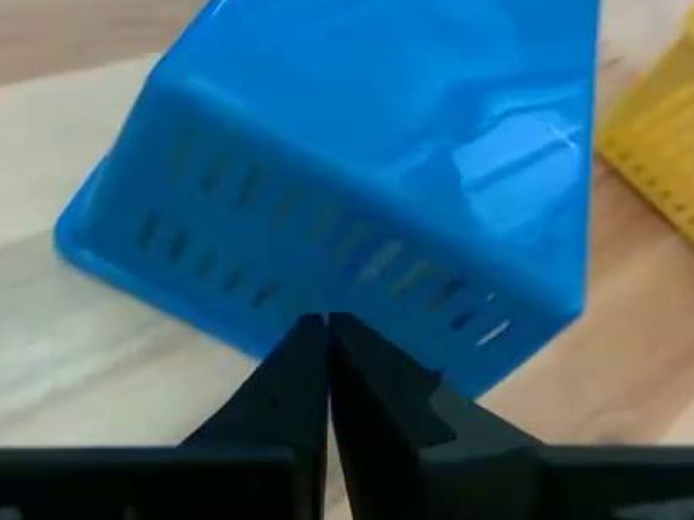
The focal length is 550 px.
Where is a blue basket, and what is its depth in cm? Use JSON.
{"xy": [343, 171], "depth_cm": 8.8}
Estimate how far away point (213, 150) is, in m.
0.091
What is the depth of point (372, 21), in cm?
10.5
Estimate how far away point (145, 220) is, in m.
0.105
